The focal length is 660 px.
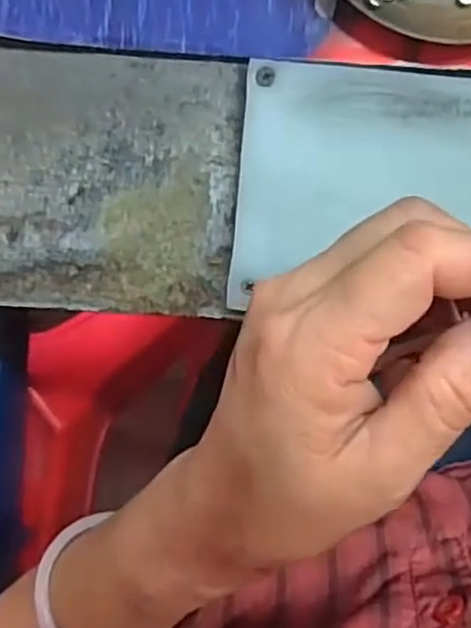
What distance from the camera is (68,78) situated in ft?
0.856

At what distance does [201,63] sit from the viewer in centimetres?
25.1

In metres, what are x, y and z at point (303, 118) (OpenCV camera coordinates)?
(0.026, -0.073, 0.240)

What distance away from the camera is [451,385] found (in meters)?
0.162

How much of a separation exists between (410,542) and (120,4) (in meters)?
0.257

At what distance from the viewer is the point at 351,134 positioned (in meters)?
0.238

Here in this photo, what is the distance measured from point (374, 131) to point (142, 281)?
10.8 cm

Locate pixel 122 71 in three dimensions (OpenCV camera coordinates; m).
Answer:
(-0.041, -0.093, 0.256)

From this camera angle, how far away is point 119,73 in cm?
25.6

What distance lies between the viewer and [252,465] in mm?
171

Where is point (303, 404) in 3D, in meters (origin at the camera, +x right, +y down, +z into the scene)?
(0.017, 0.022, 0.160)

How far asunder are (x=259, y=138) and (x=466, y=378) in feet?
0.410

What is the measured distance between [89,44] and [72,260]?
0.082 meters

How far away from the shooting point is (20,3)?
255 mm

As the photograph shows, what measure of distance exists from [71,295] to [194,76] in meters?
0.099

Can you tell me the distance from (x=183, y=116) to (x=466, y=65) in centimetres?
10.9

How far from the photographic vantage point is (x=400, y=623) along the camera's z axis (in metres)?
0.255

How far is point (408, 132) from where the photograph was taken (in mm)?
234
